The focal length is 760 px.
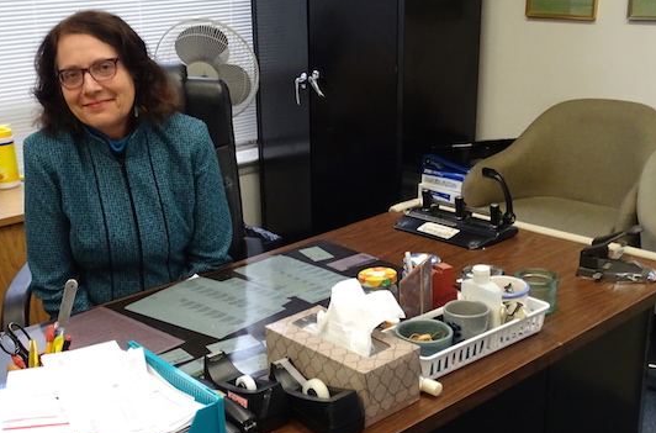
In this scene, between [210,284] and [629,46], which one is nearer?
[210,284]

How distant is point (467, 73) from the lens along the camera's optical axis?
3432mm

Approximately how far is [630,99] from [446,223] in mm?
1580

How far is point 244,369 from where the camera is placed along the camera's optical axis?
1.21 m

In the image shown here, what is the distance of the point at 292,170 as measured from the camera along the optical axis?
359cm

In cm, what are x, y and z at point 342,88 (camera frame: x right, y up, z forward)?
(6, 56, 332)

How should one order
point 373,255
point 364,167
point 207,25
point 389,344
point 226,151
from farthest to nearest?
point 364,167, point 207,25, point 226,151, point 373,255, point 389,344

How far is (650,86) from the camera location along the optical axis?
3051 millimetres

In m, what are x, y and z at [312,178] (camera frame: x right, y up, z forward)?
(-0.07, 0.17, 3.49)

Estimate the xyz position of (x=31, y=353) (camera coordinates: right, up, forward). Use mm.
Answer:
(-435, -201, 1074)

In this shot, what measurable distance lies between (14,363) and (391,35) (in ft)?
7.60

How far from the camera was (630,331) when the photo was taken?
1704 millimetres

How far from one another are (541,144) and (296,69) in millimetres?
1102

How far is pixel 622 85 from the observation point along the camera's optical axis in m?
3.13

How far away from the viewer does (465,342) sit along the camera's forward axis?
1.26 m

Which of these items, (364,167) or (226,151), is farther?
(364,167)

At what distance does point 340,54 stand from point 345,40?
0.07m

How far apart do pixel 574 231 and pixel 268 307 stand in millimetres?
1567

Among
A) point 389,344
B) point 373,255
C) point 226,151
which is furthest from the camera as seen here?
point 226,151

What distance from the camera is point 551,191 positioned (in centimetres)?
320

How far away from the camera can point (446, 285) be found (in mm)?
1454

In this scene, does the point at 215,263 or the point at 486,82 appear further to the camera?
the point at 486,82

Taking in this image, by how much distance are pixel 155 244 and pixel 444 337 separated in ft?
2.84
